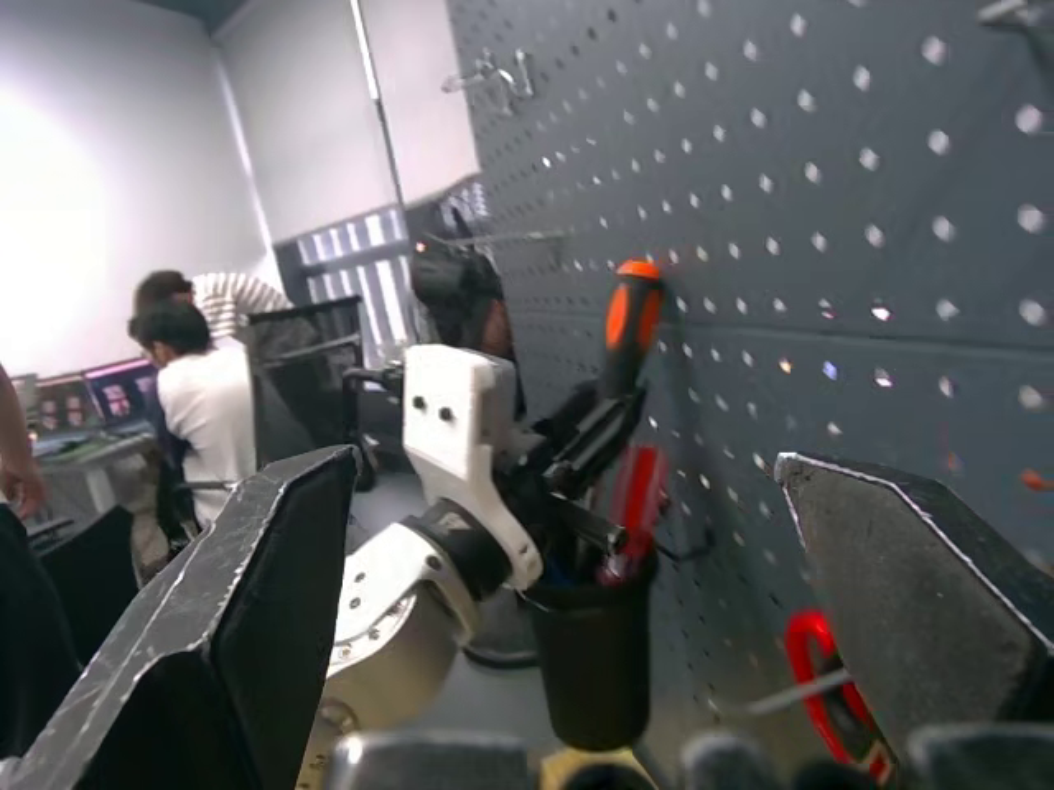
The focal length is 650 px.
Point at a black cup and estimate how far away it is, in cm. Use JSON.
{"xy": [587, 706], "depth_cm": 34.6}
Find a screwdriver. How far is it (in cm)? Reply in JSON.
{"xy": [634, 308], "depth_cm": 36.9}
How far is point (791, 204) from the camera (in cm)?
26.1
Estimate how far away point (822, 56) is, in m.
0.229
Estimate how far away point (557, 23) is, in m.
0.403
